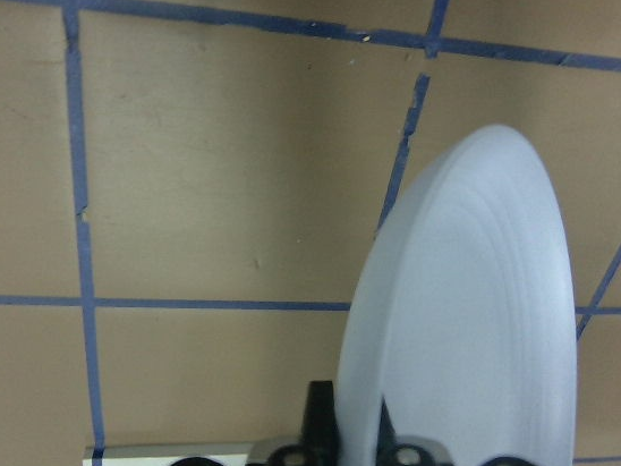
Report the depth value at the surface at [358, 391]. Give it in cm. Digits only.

13

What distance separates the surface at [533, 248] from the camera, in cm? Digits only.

30

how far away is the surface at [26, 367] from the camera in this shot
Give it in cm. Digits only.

44

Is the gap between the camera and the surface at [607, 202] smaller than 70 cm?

yes

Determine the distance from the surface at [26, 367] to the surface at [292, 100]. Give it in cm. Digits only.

32

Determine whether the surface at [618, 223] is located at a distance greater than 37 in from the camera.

no

